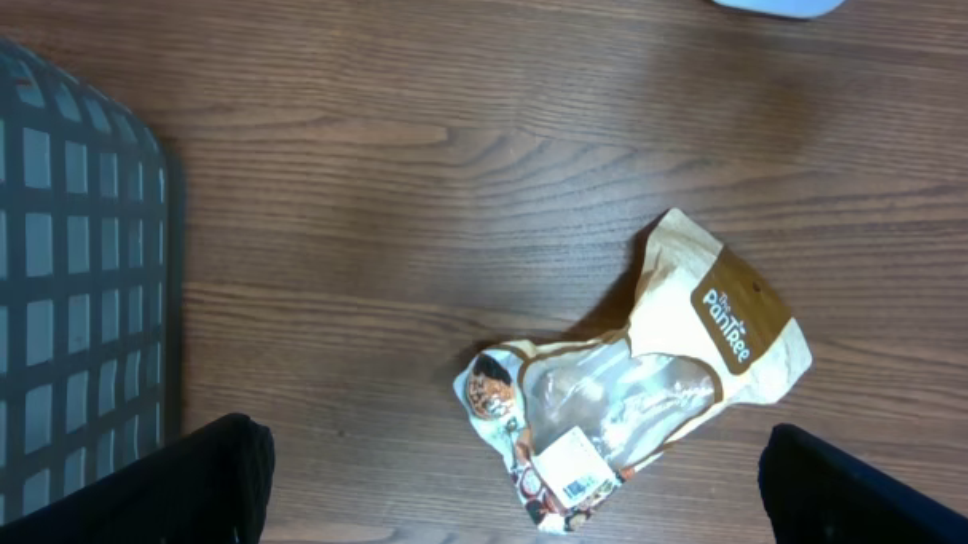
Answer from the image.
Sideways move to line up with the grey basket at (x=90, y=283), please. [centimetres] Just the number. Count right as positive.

-19.7

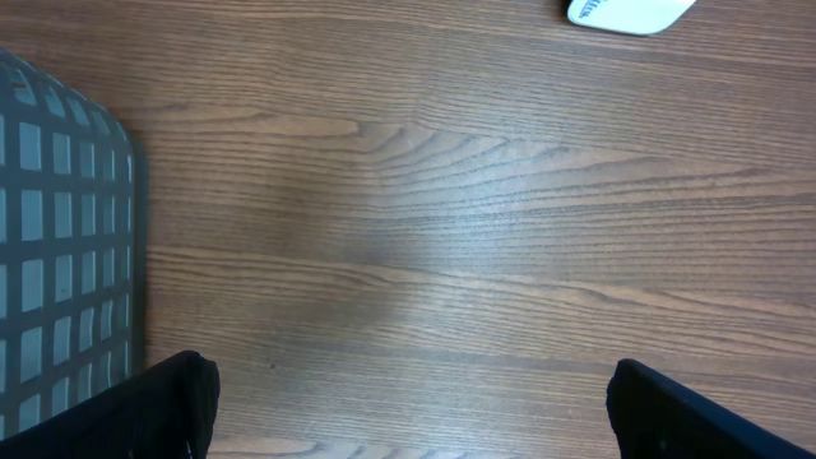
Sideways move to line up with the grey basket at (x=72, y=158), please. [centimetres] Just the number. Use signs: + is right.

-19.5

